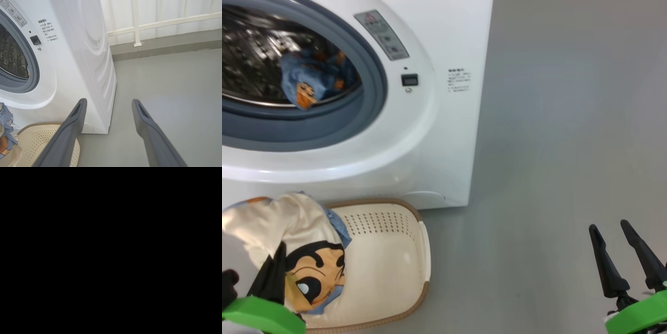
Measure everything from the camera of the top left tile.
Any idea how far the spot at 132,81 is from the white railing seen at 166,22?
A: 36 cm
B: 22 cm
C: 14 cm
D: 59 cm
D
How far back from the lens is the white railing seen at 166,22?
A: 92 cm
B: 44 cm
A
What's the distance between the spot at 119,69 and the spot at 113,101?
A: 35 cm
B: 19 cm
A
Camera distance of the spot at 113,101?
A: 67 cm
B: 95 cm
A
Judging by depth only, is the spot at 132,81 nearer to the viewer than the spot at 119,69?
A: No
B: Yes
B
